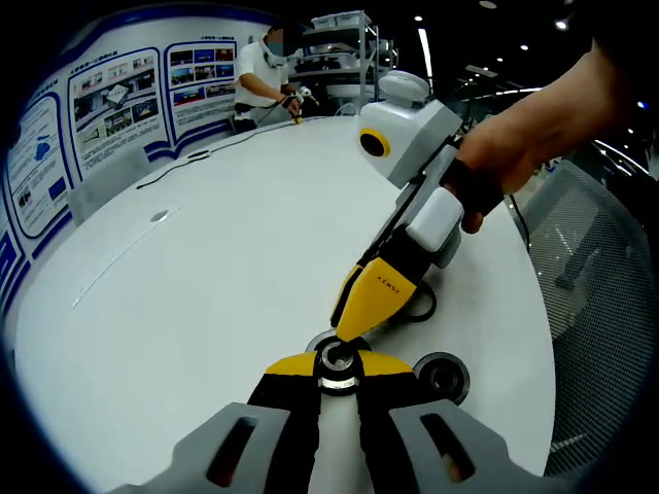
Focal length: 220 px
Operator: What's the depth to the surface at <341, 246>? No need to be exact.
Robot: Somewhere near 232 mm.
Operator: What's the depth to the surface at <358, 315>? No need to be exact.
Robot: Somewhere near 118 mm.
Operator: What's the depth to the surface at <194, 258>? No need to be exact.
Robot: Somewhere near 222 mm.
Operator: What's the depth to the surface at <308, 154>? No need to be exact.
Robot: Somewhere near 519 mm.
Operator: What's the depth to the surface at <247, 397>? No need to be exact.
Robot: Somewhere near 114 mm.
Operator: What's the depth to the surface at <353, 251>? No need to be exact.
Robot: Somewhere near 226 mm.
